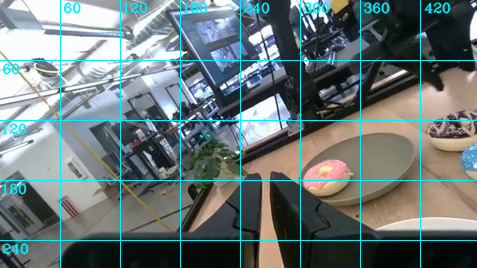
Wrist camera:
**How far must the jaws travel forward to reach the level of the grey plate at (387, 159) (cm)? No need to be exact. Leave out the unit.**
27

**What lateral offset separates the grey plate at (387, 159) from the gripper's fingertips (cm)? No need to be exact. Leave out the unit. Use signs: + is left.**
-24

